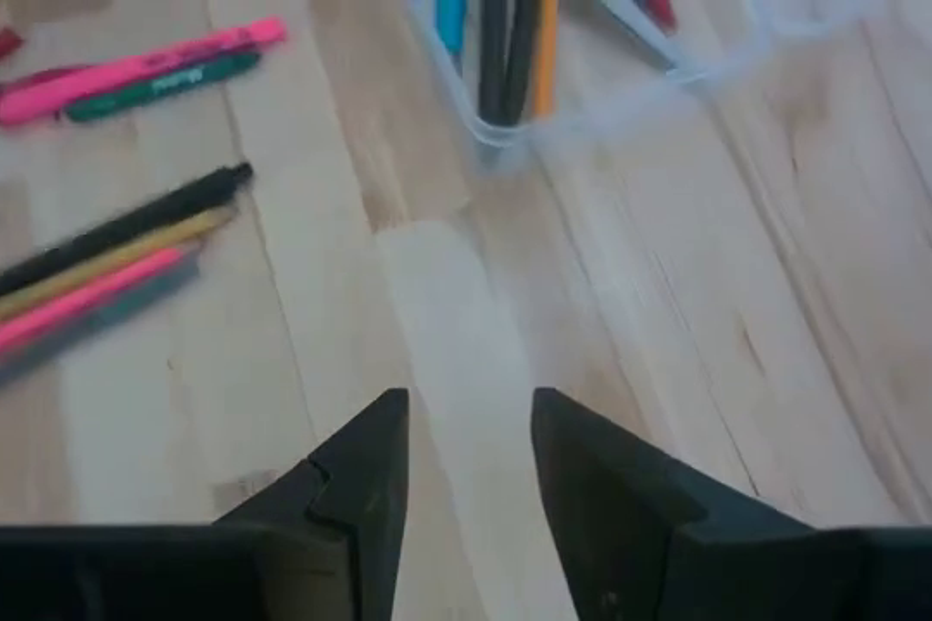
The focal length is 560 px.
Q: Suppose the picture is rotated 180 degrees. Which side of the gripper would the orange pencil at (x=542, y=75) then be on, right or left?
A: Left
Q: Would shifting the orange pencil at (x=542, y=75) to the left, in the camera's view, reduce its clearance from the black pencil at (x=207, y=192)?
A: Yes
